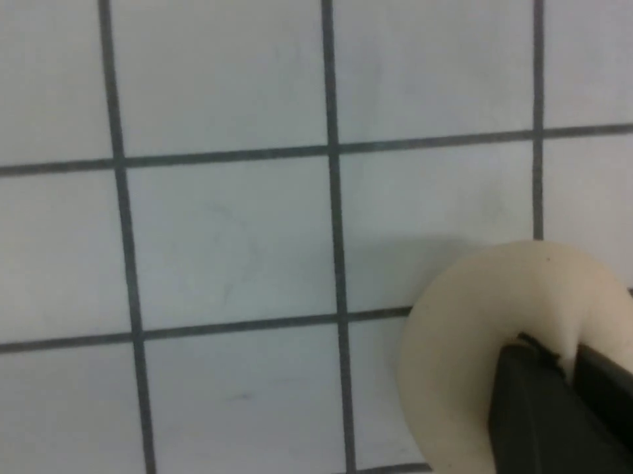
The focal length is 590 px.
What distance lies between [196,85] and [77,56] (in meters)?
0.03

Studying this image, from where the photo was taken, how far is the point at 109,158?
136mm

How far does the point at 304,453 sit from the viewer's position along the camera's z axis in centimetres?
14.8

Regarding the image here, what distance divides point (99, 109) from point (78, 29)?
0.058 ft

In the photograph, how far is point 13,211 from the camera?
0.14 m

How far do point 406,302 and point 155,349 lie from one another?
2.42 inches

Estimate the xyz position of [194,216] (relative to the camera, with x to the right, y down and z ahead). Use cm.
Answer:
(-2.8, -0.5, 13.9)

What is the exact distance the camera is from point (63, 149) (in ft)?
0.44

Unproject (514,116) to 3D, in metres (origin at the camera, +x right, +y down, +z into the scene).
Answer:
(0.047, -0.029, 0.142)

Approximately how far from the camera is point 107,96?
0.13 metres

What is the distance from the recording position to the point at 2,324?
5.45 inches

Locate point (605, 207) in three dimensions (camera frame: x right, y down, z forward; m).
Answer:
(0.071, -0.007, 0.147)

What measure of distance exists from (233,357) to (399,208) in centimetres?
5.4

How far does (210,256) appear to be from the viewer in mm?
140

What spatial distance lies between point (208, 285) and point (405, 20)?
0.252 feet

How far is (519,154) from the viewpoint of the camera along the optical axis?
0.14 metres

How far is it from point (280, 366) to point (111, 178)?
0.196 ft

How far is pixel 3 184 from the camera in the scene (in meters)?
0.14
